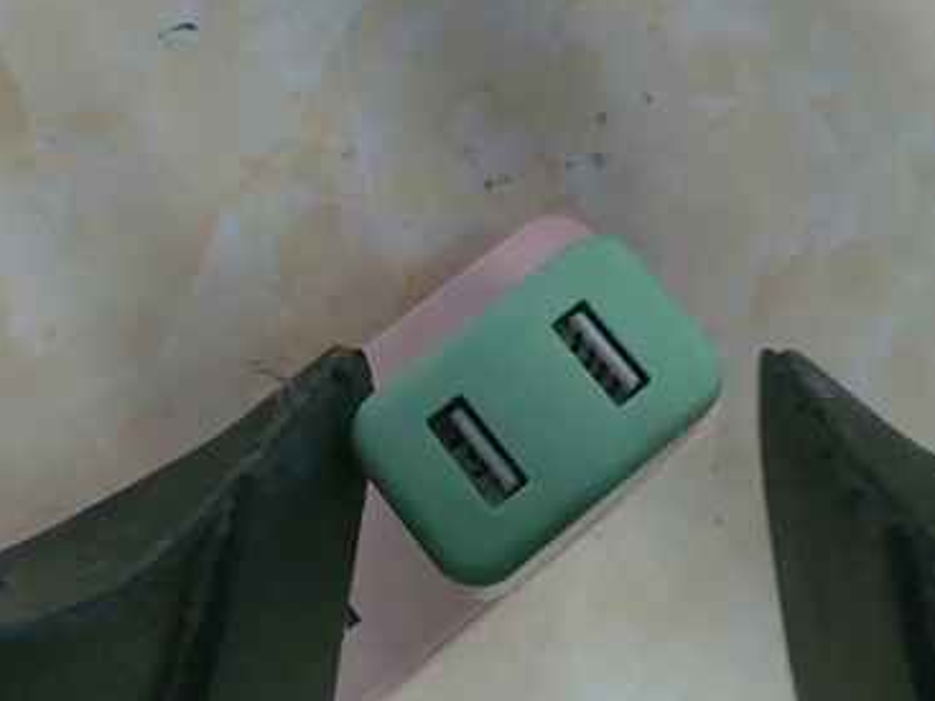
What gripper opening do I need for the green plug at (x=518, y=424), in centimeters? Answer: About 2.6 centimeters across.
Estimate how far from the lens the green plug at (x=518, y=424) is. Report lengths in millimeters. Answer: Around 128 millimeters.
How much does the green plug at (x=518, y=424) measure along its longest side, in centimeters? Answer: About 4.0 centimeters.
